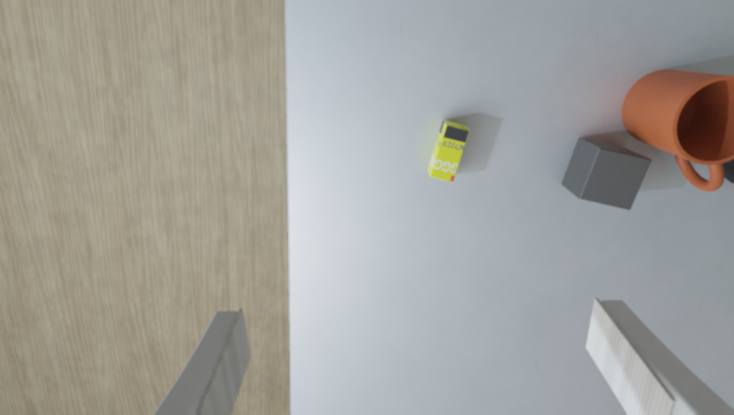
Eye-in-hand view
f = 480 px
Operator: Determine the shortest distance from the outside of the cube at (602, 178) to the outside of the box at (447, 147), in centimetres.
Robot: 11cm
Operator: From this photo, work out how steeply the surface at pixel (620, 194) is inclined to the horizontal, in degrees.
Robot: 0 deg
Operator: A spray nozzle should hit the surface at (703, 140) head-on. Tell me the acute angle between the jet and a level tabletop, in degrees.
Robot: 0 deg
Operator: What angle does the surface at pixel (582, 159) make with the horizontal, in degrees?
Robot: 90 deg
